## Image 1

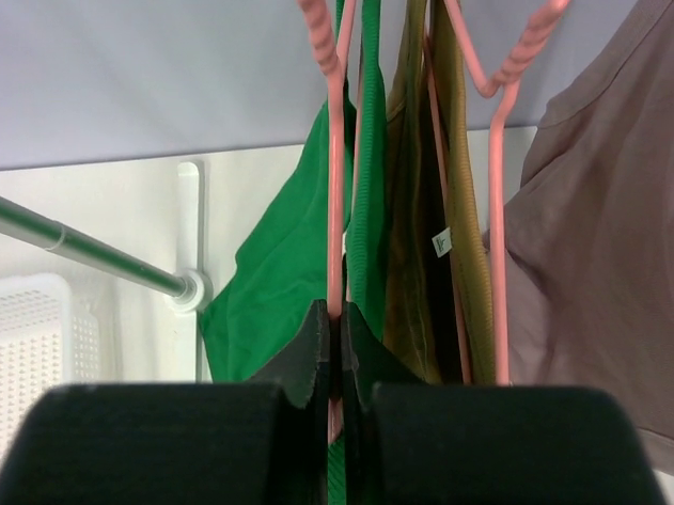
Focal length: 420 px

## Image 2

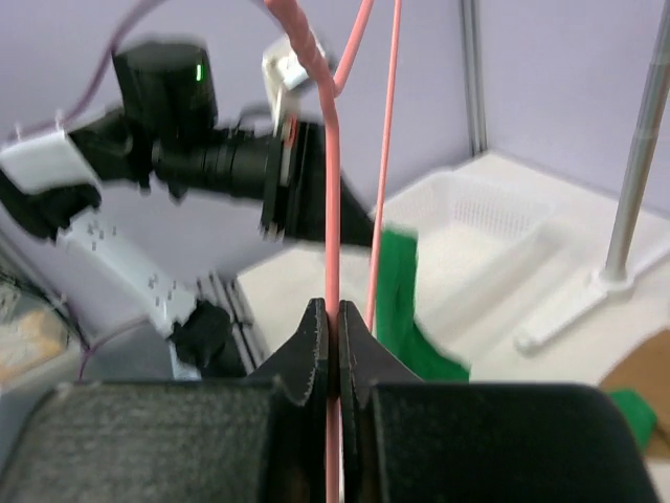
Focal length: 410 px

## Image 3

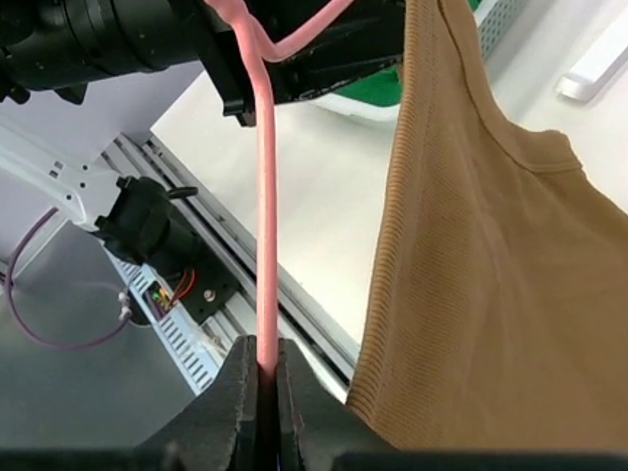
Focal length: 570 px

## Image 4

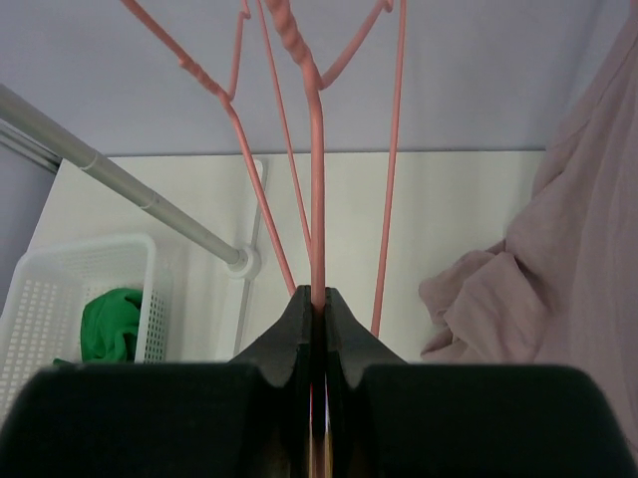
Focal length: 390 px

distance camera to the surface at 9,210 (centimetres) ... 79
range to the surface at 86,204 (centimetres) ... 78
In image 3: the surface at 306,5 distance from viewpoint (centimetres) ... 22
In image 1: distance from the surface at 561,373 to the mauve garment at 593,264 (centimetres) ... 11
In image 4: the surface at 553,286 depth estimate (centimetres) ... 44
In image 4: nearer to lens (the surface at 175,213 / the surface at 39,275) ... surface at 175,213
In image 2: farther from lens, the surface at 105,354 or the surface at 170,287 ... surface at 105,354
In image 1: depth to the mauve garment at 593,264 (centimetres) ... 34
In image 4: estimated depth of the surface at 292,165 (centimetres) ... 66
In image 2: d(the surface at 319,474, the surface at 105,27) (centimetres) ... 78
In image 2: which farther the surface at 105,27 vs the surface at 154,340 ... surface at 154,340
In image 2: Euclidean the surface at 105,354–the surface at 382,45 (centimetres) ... 84
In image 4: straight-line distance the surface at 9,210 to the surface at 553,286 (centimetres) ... 97
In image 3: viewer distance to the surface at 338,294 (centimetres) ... 59
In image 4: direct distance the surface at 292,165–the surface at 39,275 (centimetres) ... 46
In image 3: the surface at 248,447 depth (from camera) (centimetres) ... 8
